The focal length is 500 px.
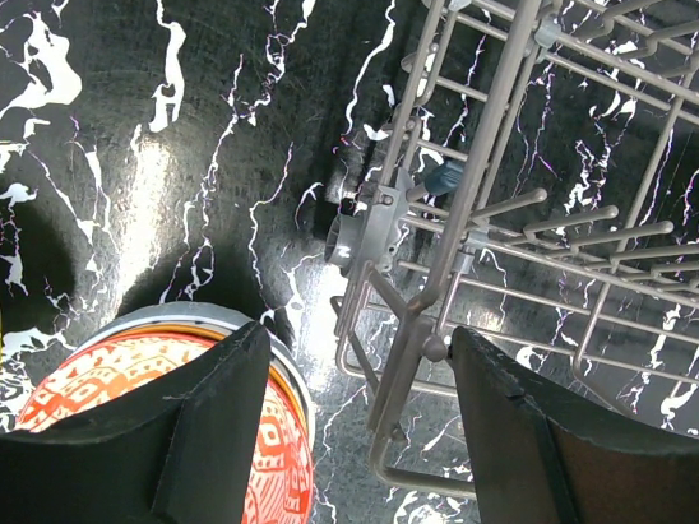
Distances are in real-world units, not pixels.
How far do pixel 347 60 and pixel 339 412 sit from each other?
20.4 centimetres

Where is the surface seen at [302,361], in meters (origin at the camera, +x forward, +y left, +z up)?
(0.296, 0.027, -0.059)

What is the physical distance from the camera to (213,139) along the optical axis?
0.259 metres

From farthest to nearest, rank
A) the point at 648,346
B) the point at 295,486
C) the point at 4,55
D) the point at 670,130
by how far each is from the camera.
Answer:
the point at 648,346 → the point at 670,130 → the point at 4,55 → the point at 295,486

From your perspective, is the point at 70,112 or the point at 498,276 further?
the point at 498,276

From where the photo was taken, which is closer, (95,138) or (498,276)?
(95,138)

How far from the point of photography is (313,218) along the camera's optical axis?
276 mm

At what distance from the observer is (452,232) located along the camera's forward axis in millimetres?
119

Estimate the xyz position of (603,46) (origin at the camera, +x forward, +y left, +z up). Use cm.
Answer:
(27.8, -14.5, 12.3)

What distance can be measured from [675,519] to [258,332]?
107 millimetres

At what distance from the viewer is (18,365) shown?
270 mm

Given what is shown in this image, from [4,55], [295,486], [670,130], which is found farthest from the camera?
[670,130]

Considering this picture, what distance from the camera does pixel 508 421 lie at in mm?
95

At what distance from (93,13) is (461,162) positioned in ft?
0.647

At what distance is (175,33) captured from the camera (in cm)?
24.4

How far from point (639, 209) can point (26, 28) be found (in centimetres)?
34.8

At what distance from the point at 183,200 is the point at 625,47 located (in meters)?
0.263

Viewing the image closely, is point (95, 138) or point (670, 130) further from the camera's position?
point (670, 130)

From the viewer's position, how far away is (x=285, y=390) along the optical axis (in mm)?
209

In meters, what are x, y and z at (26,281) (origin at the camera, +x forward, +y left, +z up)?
(0.261, 0.167, -0.010)

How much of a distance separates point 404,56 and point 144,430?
23.8cm

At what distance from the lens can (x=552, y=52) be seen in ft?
0.903

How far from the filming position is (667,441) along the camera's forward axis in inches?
2.65
